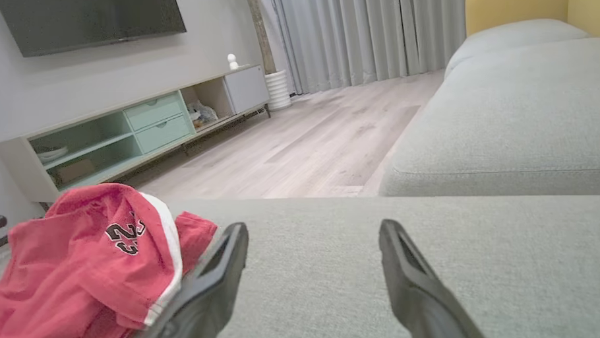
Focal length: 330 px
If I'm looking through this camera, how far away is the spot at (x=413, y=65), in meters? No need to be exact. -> In this image, the depth of the spot at (x=413, y=65) is roughly 3.40 meters.
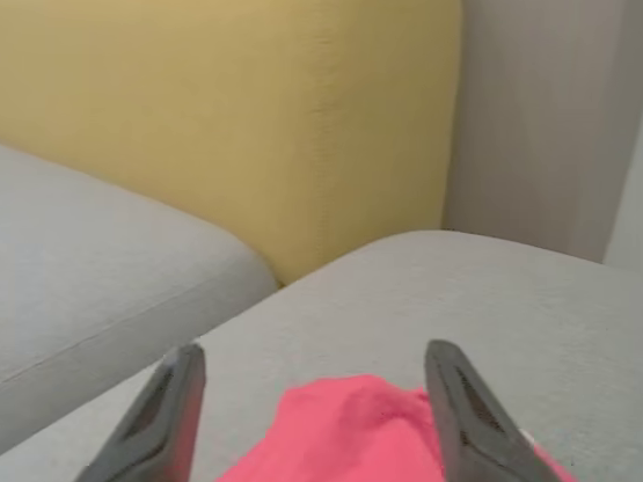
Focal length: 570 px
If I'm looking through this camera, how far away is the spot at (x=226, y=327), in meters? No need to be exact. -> In this image, the depth of the spot at (x=226, y=327) is roughly 0.45 meters.
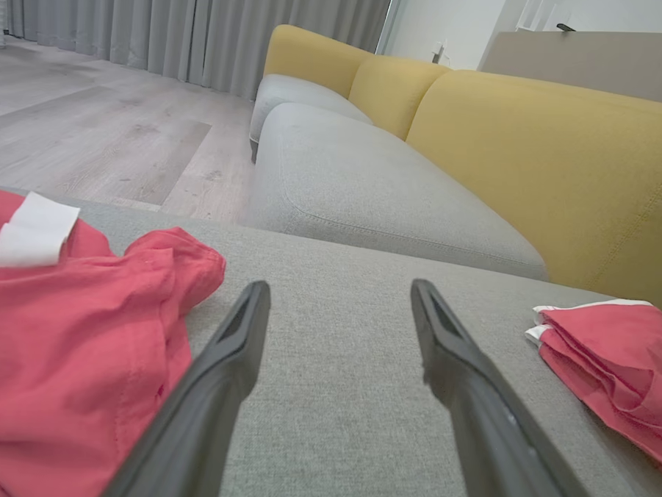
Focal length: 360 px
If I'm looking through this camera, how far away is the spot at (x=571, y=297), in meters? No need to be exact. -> In this image, the depth of the spot at (x=571, y=297) is roughly 0.45 meters.
